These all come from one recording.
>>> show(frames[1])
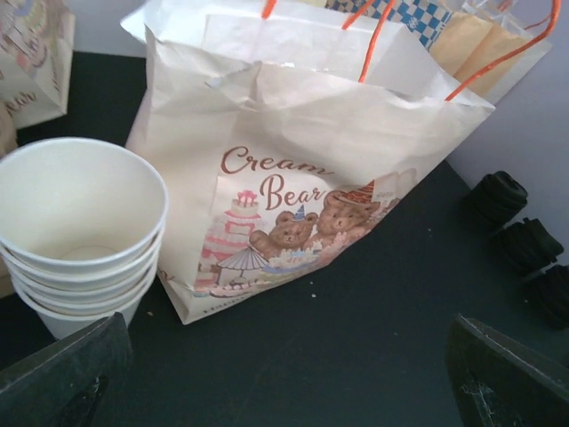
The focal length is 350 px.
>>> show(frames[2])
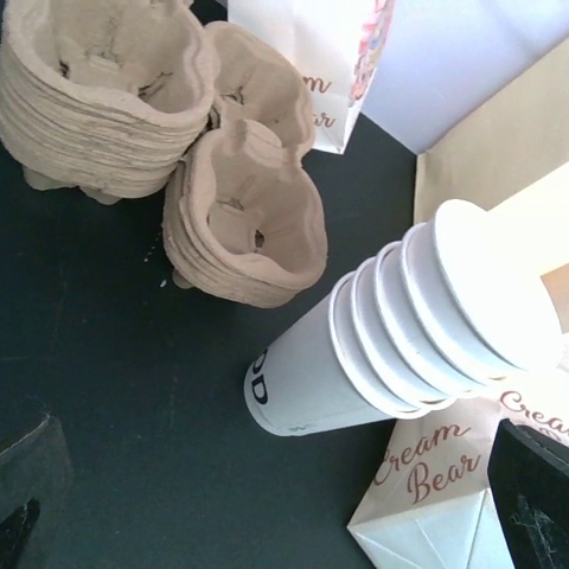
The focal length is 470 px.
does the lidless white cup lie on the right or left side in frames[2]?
right

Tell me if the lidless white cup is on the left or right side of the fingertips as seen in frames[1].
left

